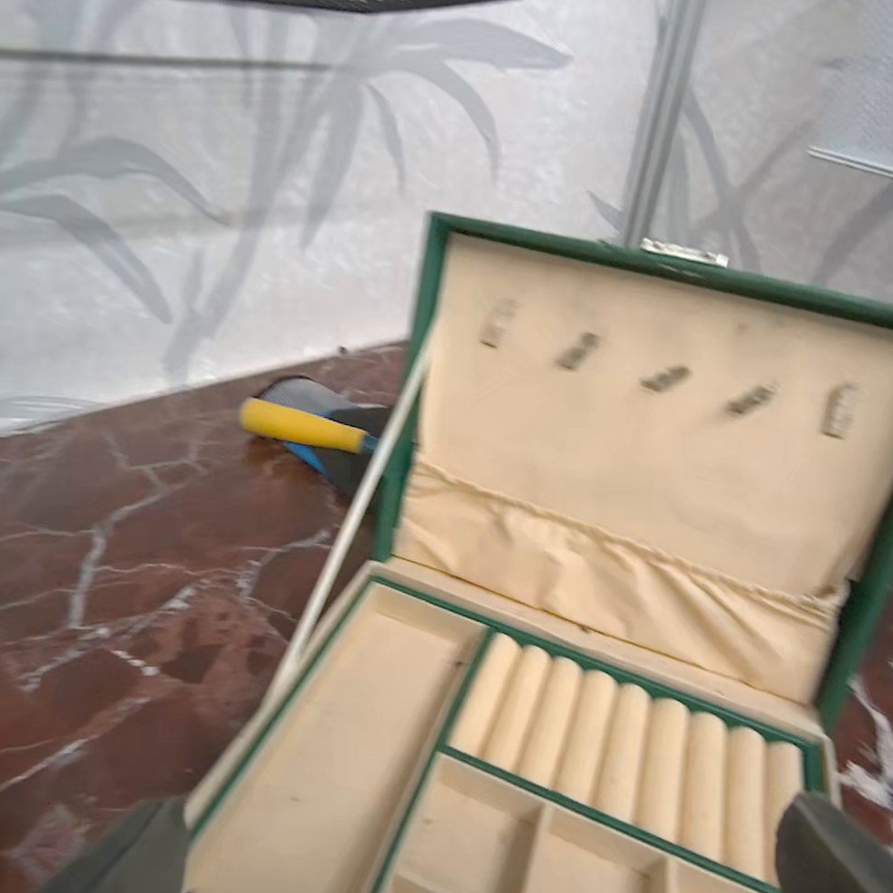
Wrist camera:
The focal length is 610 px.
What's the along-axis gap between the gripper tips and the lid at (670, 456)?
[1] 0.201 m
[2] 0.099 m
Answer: [1] 0.201 m
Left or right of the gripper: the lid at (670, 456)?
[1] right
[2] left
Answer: [1] right
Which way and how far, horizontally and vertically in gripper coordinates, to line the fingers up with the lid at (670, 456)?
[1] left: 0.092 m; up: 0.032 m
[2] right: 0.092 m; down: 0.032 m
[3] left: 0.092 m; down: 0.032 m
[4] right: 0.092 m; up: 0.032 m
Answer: [2] right: 0.092 m; down: 0.032 m
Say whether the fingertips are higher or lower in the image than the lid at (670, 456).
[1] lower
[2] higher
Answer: [1] lower
